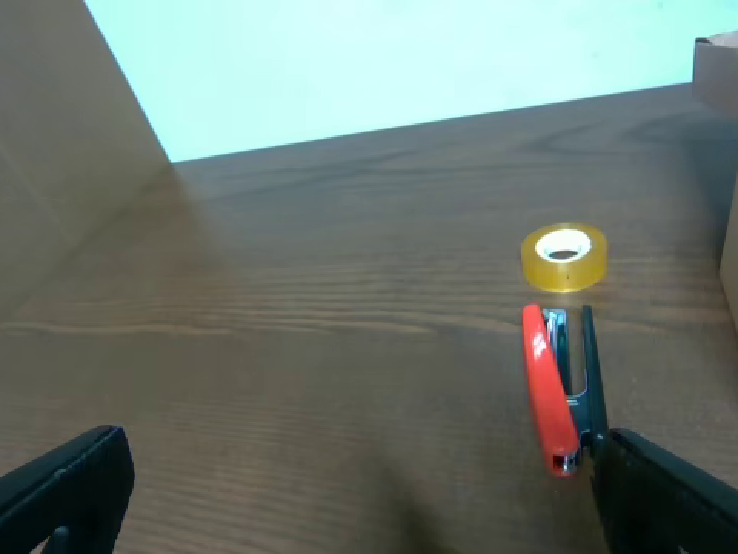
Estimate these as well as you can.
- How much does the wrist need to advance for the fingertips to be even with the tape roll (cm)? No need to be exact.
- The tape roll is 25 cm ahead.
- Give me the side offset to the tape roll, measured from the fingertips. In cm, please. No need to be exact.
- Roughly 14 cm to the right.
